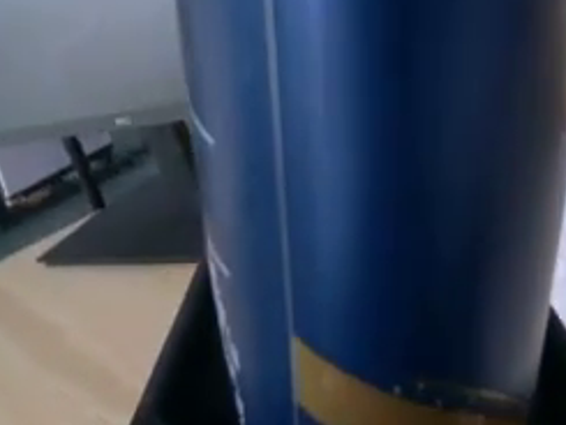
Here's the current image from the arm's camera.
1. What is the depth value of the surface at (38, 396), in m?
0.518 m
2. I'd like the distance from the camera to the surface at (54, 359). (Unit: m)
0.558 m
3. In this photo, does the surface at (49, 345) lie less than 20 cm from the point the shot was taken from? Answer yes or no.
no
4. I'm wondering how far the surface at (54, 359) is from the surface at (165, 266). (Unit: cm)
12.1 cm
